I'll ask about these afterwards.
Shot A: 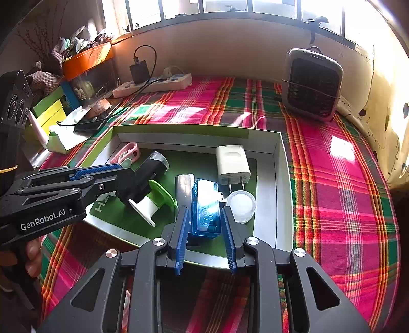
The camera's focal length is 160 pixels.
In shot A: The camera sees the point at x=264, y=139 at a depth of 6.9 in.
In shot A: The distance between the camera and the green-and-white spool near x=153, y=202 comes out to 5.3 in.
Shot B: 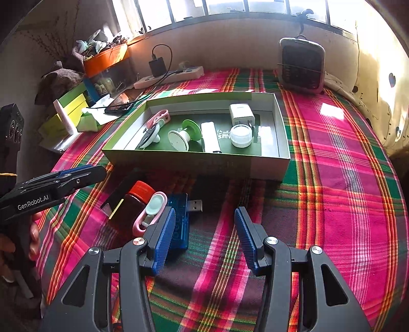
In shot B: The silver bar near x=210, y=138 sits 7.9 in from the camera.
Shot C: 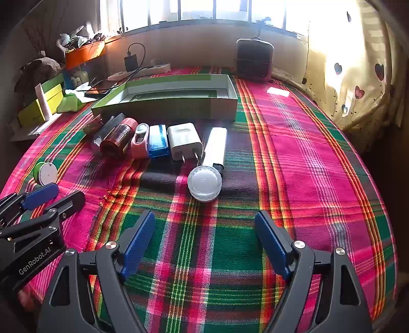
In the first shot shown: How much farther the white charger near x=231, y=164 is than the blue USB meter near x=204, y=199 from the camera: 1.2 in.
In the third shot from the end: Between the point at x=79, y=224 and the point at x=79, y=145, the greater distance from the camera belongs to the point at x=79, y=145.
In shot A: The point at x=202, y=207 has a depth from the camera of 4.8 in.
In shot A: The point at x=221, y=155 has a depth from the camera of 6.5 in.
